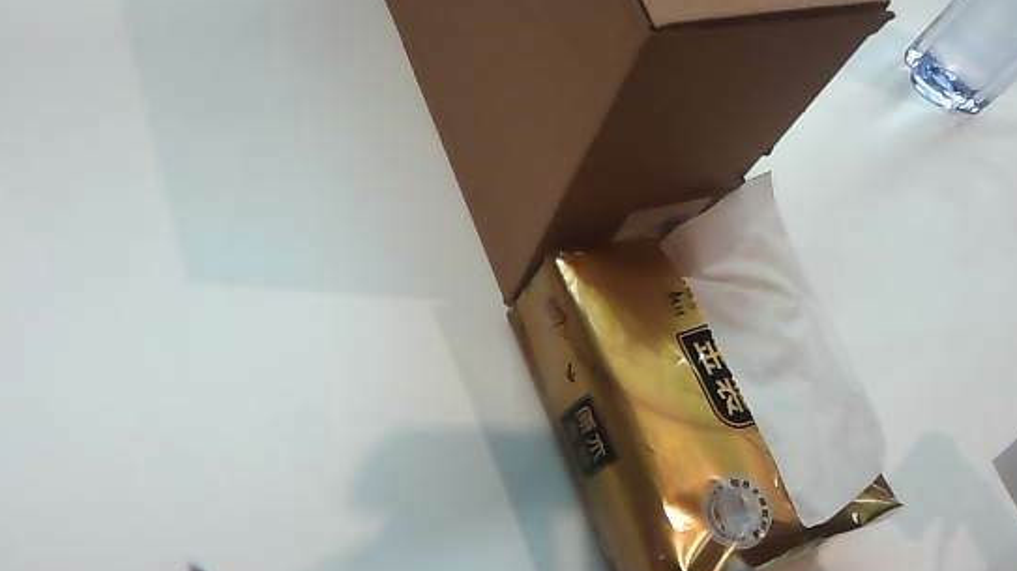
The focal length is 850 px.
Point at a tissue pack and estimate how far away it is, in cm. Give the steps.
Position in the image: (680, 485)
Edges: (622, 243), (765, 563)
Size in pixels = √((765 − 622)² + (563 − 243)²) = 350 px
Physical size ≈ 12.7 cm
Depth = focal length × physical size / size in pixels = 850 × 12.7 / 350 = 30.8 cm
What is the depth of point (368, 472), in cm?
32.0
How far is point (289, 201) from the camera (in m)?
0.367
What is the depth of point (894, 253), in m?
0.467
